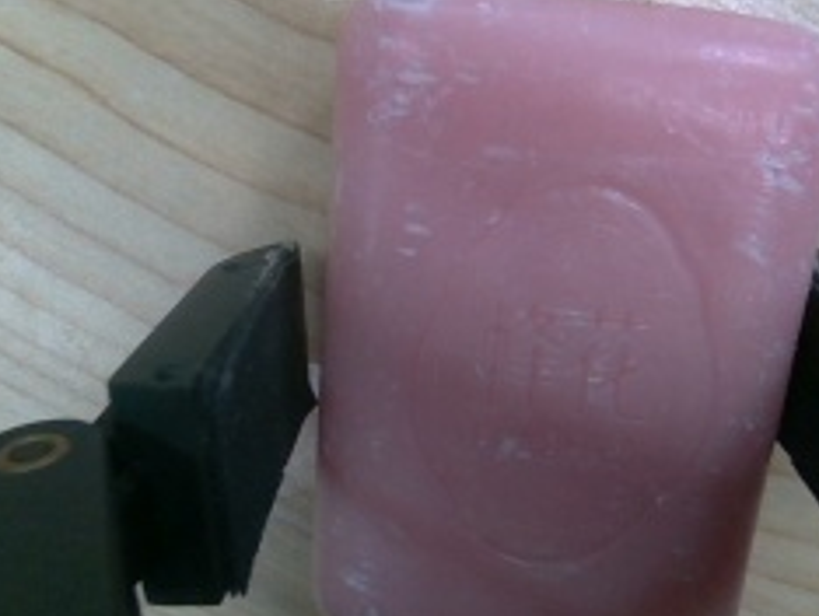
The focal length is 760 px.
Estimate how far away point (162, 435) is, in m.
0.061
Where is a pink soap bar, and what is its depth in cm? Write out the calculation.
Pixel: (586, 141)
Endpoints: (325, 304), (788, 350)
Size in the image = √((788 − 325)² + (350 − 304)²) = 465 px
Actual size ≈ 4.5 cm
Distance = focal length × actual size / size in the image = 760 × 4.5 / 465 = 7.4 cm
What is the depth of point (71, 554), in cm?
5.1
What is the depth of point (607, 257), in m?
0.069
